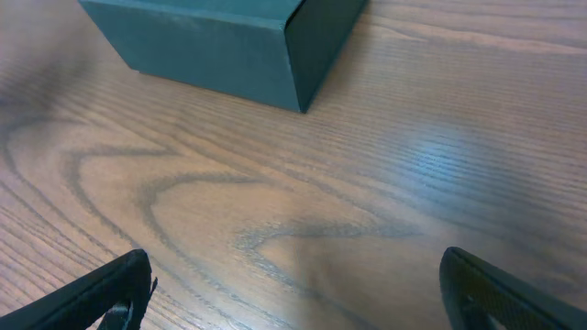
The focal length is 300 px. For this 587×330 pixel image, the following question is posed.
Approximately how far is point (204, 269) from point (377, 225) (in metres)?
0.118

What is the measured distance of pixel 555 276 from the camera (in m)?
0.163

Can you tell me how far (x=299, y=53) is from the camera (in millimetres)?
209

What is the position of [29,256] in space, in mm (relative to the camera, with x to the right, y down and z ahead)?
(-201, 72, 227)

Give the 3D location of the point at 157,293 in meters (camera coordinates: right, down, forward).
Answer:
(-0.088, 0.087, 0.196)

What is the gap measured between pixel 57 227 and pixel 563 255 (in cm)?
34.9

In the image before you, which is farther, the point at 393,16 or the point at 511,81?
the point at 393,16

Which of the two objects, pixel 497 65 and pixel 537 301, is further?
pixel 497 65

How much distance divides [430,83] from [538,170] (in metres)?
0.100

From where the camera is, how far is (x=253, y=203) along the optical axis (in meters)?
0.218

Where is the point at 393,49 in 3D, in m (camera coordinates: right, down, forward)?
(0.095, -0.106, 0.275)

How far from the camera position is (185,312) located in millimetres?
187

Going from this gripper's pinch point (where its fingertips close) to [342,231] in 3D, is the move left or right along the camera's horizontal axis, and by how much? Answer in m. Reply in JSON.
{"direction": "right", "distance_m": 0.034}

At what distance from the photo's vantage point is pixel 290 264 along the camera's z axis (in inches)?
7.51

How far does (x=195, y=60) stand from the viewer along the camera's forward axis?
248 millimetres

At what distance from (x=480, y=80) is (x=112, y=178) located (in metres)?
0.317

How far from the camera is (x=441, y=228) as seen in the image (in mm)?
186

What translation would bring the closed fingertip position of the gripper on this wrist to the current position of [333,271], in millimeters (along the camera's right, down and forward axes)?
(27, 32, 89)

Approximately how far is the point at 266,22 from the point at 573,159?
0.219 m

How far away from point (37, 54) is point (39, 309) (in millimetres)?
459

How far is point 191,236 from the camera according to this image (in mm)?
213

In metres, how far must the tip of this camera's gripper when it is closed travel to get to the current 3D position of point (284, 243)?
0.105

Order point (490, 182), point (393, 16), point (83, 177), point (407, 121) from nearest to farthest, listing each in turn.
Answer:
point (490, 182), point (407, 121), point (83, 177), point (393, 16)

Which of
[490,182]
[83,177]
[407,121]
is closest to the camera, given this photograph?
[490,182]

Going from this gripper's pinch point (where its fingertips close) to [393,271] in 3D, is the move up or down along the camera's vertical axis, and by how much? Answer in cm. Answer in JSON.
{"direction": "down", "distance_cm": 3.0}

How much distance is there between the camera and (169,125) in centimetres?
27.4

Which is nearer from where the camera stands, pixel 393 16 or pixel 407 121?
pixel 407 121
